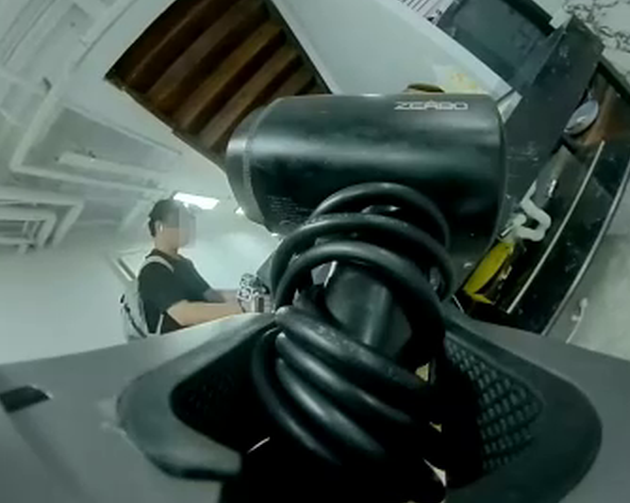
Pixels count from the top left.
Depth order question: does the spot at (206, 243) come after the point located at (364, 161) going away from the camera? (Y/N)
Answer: Y
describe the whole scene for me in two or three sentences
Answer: a black hair dryer with its cord wrapped around the handle fills the middle of the view, with dark gripper parts below it. a person in a dark t-shirt with a backpack stands off to the left in a pale room with pipes along the ceiling. there's also something brown and slatted near the top and a cluttered dark area with a bit of yellow on the right.
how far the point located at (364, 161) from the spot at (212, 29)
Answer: around 7.8 ft
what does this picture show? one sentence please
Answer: it's a tilted wide-angle close-up of a black hair dryer with a coiled cord, with a person wearing a backpack in the background.
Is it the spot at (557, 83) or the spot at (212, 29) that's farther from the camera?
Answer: the spot at (212, 29)
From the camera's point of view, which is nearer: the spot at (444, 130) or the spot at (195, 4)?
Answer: the spot at (444, 130)
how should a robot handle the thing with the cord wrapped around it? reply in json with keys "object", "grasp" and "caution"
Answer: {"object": "black hair dryer", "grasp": "hold it firmly around the barrel or the cord-wrapped handle", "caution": "don't pull on the cord or let loose loops snag on anything"}
